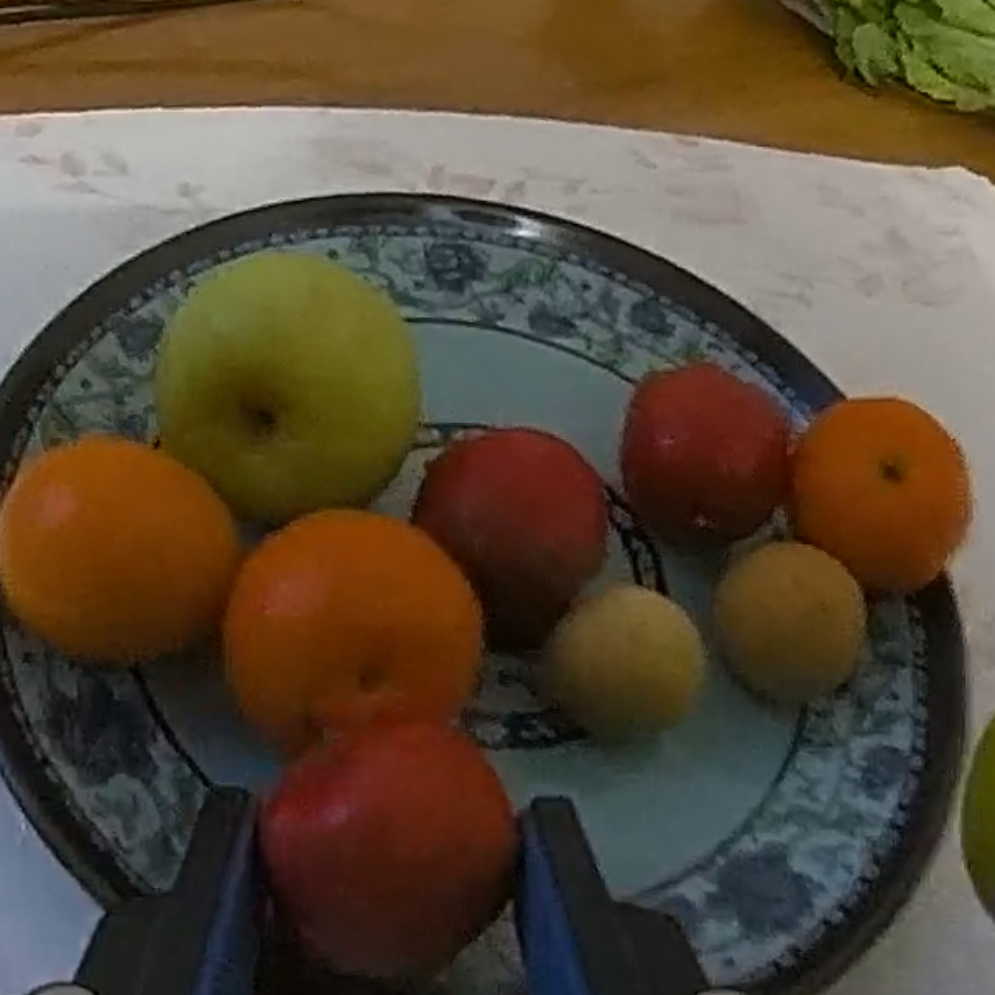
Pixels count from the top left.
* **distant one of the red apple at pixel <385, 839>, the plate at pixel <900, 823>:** the plate
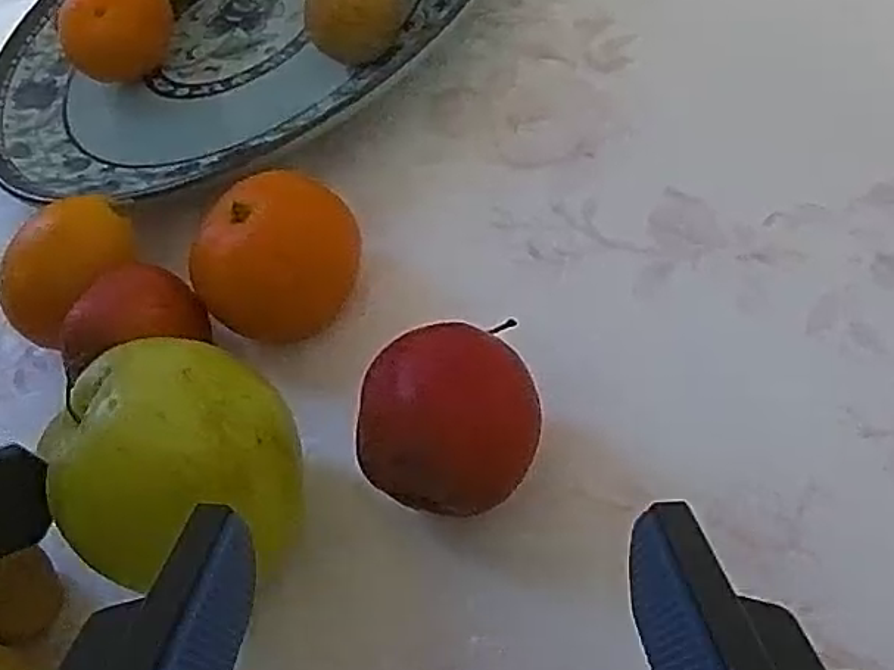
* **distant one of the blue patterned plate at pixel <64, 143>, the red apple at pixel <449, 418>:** the blue patterned plate
